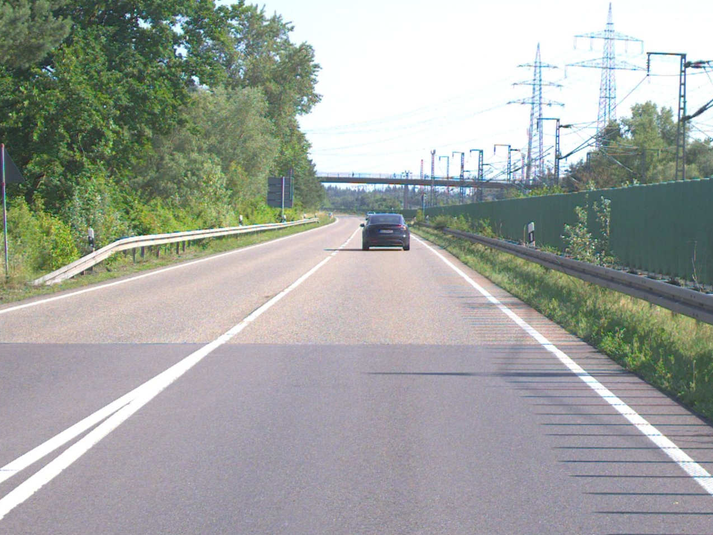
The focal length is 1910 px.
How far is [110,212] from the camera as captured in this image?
50.1 metres

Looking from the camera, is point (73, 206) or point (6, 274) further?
point (73, 206)

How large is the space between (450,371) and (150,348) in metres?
4.11

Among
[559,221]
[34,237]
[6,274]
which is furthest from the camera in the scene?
[34,237]

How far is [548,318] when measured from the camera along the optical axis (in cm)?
2625

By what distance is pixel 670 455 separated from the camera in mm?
11948

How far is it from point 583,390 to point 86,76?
41484mm

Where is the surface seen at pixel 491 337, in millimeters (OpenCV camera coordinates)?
(1596, 818, 22599)

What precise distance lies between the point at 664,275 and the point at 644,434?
12953 mm

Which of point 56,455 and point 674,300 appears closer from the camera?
point 56,455

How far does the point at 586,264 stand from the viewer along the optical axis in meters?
34.0

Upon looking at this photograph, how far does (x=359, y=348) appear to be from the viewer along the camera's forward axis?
20583mm

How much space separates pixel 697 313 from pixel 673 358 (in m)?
3.07

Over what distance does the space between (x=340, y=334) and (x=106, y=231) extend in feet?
86.1

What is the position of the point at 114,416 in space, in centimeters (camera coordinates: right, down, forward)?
(-176, 107, 1402)

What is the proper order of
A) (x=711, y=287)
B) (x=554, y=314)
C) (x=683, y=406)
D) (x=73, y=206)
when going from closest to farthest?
(x=683, y=406) → (x=711, y=287) → (x=554, y=314) → (x=73, y=206)

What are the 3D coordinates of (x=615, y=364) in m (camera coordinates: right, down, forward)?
(2.54, 0.94, 18.75)

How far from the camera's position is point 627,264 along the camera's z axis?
30.2 metres

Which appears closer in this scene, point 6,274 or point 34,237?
point 6,274

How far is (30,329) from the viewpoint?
23912mm

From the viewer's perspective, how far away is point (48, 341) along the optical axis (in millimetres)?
21663

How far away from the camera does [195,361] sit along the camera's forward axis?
1881 cm

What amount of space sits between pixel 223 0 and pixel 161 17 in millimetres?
2042
